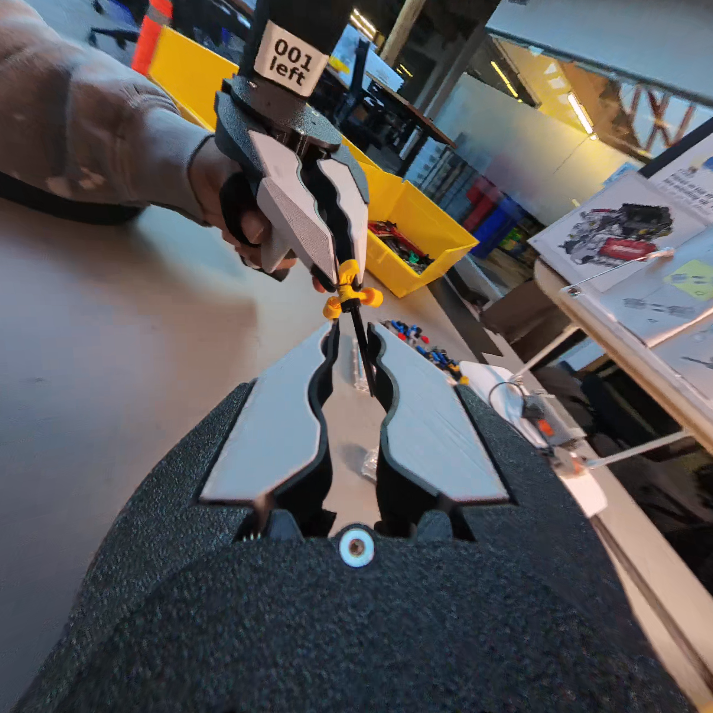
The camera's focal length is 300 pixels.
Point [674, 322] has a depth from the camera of one foot.
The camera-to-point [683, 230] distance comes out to one foot.
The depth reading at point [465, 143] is sixteen feet.
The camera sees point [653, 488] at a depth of eight feet.
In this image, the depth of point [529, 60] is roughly fourteen feet.
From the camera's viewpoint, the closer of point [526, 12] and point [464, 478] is point [464, 478].
